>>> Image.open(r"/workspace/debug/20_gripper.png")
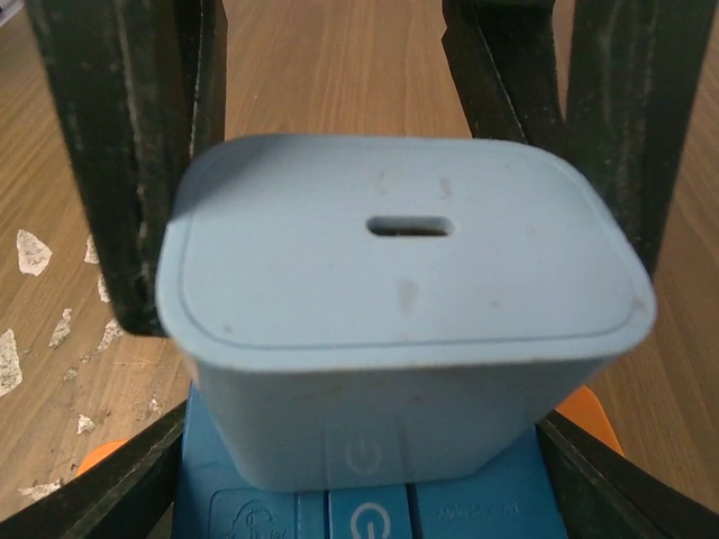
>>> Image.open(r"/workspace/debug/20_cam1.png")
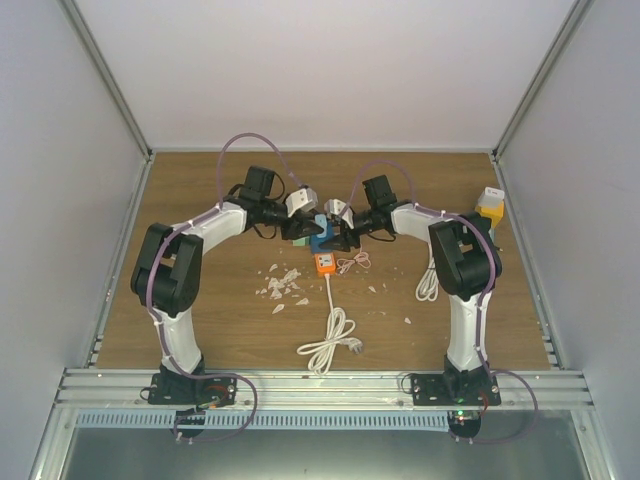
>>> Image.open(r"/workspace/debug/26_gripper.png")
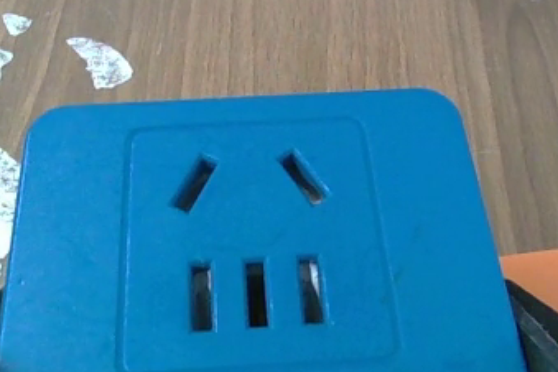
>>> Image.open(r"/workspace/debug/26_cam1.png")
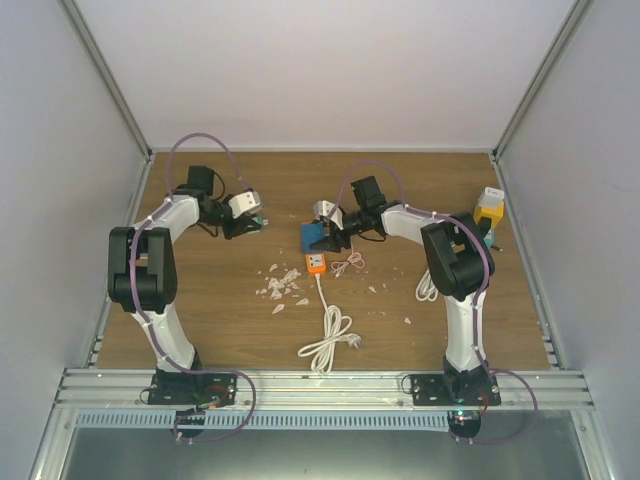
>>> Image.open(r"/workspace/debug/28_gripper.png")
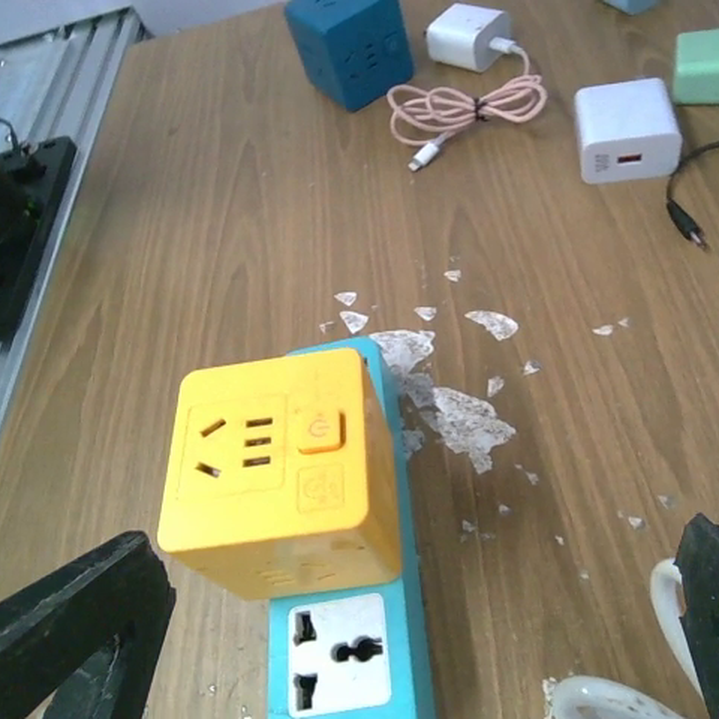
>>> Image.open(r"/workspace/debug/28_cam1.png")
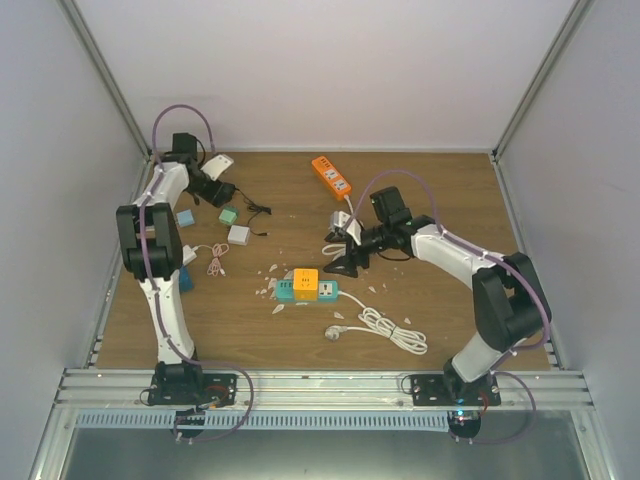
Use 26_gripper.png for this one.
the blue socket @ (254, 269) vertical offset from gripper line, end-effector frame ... Up 19 millimeters.
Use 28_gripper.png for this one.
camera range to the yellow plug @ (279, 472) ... 164 millimeters.
